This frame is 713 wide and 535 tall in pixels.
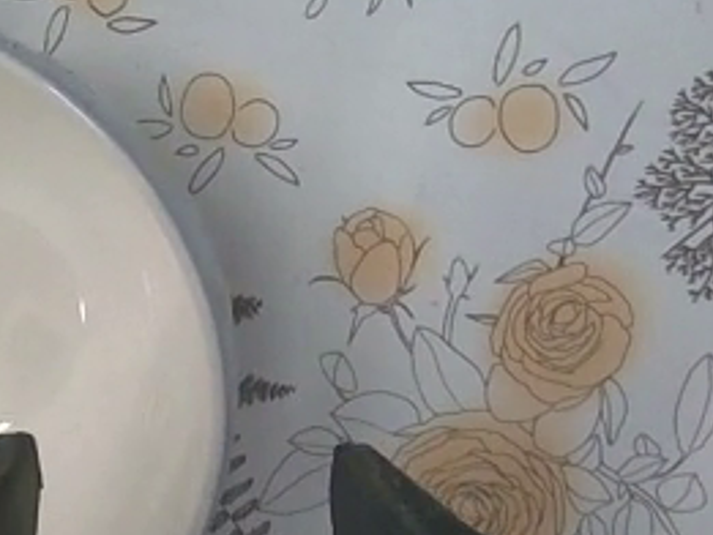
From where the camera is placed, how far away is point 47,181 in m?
0.21

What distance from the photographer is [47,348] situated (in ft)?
0.73

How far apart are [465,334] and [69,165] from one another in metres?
0.09

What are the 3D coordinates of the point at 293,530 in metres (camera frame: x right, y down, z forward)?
(-0.014, 0.057, 0.230)

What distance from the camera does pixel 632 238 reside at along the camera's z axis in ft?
0.70

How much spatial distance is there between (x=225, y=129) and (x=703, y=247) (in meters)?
0.09

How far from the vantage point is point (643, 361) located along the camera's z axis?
0.22 meters

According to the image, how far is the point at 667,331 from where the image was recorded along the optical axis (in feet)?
0.72

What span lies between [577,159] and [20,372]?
0.399 ft

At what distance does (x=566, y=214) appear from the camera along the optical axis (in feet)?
0.70

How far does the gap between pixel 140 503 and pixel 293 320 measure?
5.6 cm

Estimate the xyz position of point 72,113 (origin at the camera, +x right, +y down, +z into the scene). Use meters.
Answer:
(-0.040, -0.022, 0.147)

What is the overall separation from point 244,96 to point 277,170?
1.6 centimetres

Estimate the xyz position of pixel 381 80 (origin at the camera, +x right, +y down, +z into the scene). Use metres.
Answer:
(0.004, -0.035, 0.209)

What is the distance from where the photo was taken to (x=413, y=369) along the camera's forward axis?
22.2 cm

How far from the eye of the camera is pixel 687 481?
0.23 m

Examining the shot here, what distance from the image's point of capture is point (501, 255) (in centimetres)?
21.6
